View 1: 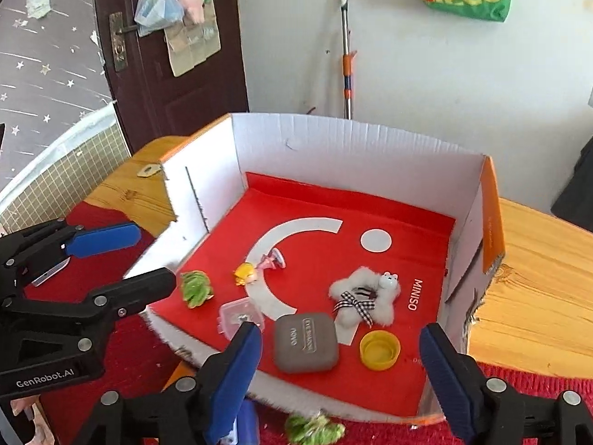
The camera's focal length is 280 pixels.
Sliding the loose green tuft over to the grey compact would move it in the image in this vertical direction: up.
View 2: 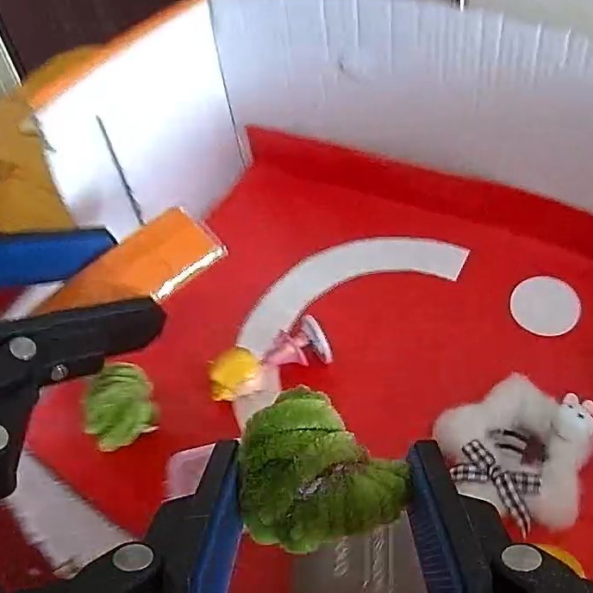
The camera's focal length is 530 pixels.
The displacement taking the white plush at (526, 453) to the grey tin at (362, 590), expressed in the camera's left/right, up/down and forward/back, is 5.7 centimetres left, 3.4 centimetres down and 2.7 centimetres back.
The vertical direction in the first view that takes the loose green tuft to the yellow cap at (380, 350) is up.
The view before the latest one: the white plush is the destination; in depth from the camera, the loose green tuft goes farther
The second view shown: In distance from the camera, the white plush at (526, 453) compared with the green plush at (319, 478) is farther.
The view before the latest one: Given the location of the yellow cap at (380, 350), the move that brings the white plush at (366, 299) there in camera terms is 0.9 centimetres right, 3.5 centimetres down and 2.5 centimetres back.
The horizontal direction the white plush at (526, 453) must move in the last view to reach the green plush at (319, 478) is left.
